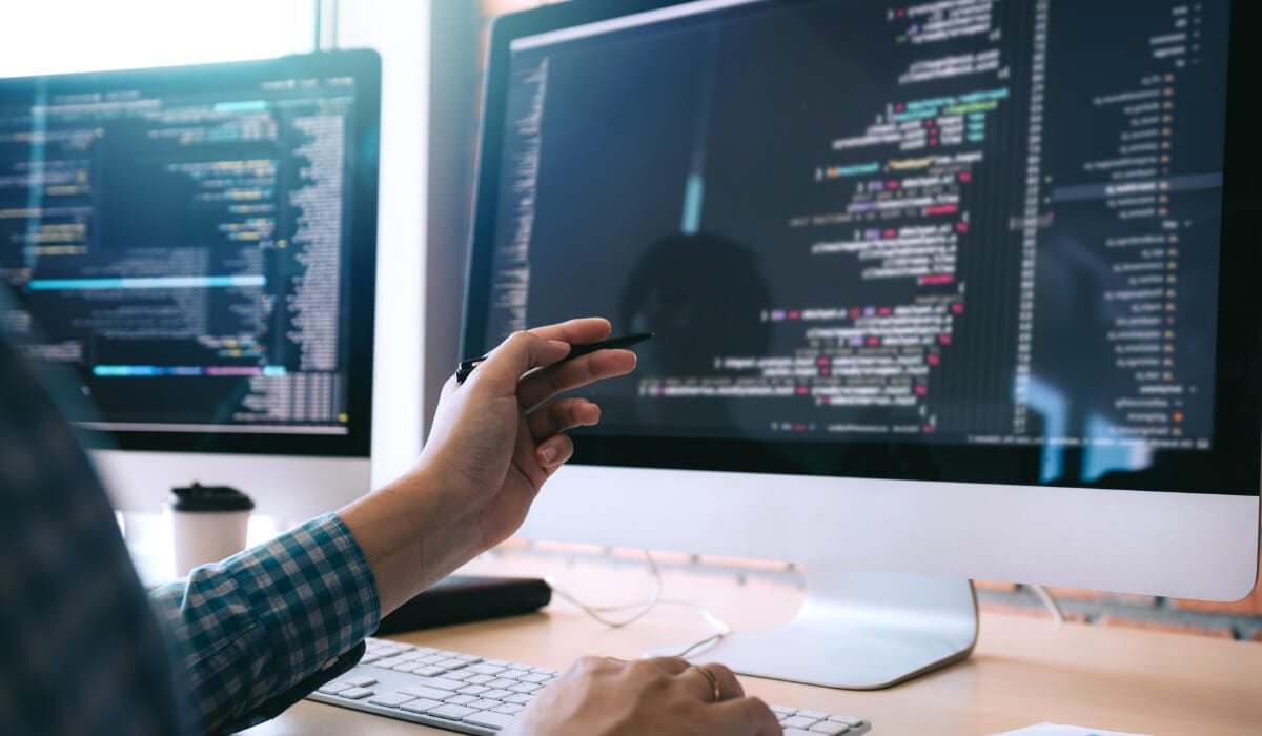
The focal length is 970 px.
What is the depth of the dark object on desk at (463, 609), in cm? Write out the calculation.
Edge pixels: (380, 622), (551, 595)
Physical size ≈ 17.0 cm
Apparent size = √((551 - 380)² + (622 - 595)²) = 173 px
Depth = focal length · physical size / apparent size = 970 · 17.0 / 173 = 95.3 cm
